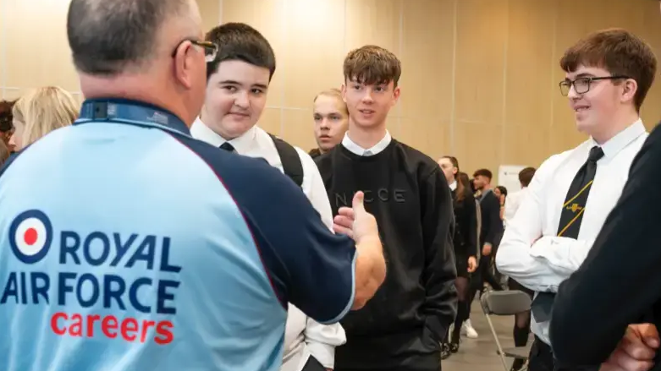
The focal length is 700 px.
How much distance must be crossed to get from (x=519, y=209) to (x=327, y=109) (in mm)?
1178

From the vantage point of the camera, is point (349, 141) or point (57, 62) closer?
point (349, 141)

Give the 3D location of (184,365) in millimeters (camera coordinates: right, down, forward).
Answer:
(-229, 282, 1115)

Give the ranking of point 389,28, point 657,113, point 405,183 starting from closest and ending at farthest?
1. point 405,183
2. point 389,28
3. point 657,113

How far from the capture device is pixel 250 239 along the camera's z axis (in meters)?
1.14

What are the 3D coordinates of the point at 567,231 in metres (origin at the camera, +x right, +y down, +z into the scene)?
(0.73, 0.14, 2.13)

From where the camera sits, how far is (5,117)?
385cm

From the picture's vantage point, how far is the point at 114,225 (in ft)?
3.59

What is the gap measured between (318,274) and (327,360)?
1.03 metres

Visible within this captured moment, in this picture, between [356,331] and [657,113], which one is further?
[657,113]

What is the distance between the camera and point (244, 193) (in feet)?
3.72

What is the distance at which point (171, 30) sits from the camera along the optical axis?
3.93 ft

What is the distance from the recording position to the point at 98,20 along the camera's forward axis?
1.17 meters

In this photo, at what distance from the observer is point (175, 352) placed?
1.11 metres

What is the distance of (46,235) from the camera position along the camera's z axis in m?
1.12

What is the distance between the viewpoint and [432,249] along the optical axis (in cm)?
257

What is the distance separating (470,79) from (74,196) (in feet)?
39.5

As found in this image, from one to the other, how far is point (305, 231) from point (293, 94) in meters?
10.3

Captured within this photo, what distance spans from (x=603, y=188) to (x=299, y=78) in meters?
9.55

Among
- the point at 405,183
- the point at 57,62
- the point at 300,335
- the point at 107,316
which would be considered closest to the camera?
the point at 107,316

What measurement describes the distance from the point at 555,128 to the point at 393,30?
152 inches

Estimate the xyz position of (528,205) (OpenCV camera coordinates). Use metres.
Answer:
(0.67, 0.07, 2.34)

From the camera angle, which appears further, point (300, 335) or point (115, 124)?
point (300, 335)
